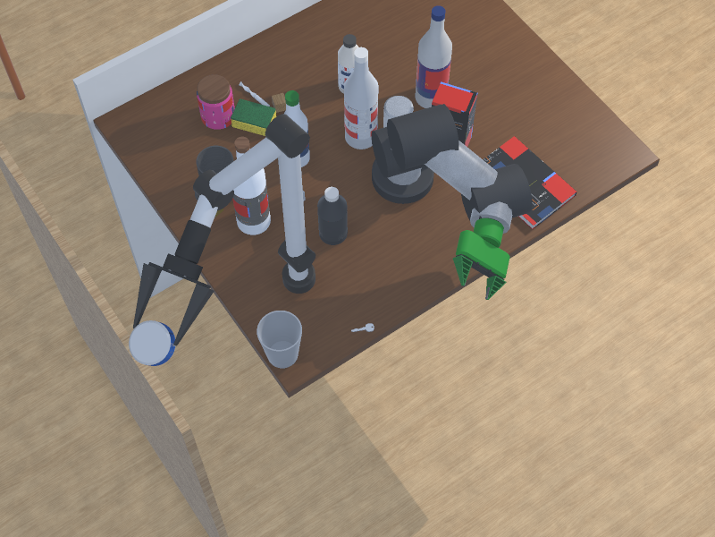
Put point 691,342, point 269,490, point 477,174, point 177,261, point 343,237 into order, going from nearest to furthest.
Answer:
point 177,261
point 477,174
point 343,237
point 269,490
point 691,342

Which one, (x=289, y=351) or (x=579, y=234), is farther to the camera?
(x=579, y=234)

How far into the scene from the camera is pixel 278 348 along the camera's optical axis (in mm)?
2460

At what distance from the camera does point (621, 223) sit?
144.34 inches

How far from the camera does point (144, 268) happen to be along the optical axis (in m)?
2.240

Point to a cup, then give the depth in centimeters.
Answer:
[280, 337], 245.8 centimeters

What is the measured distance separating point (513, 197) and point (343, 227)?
0.386 meters

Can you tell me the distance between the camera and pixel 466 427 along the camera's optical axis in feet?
10.944

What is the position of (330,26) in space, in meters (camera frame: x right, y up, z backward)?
(-0.068, 0.600, -2.892)

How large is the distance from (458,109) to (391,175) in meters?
0.209

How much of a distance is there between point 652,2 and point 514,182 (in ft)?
6.588

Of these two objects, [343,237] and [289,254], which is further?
[343,237]

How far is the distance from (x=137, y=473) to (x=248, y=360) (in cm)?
45.9

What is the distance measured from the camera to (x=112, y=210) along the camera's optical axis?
3.691 meters

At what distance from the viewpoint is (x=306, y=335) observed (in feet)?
8.137

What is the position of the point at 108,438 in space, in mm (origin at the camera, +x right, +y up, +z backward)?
(-710, -483, -3321)

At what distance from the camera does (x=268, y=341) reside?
243.9 cm

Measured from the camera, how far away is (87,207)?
3698 millimetres
